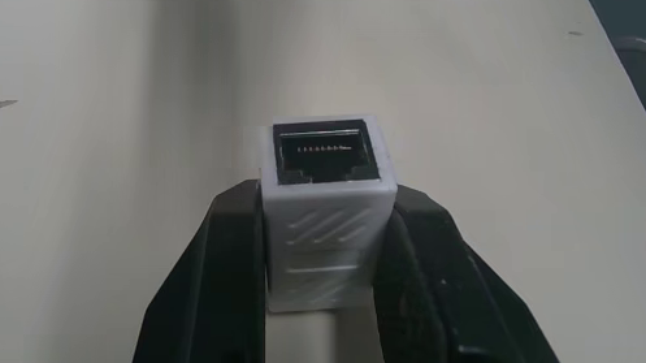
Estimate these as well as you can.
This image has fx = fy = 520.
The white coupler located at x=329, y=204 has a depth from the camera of 7.8 cm.
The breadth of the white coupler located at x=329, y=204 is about 2.0 cm.
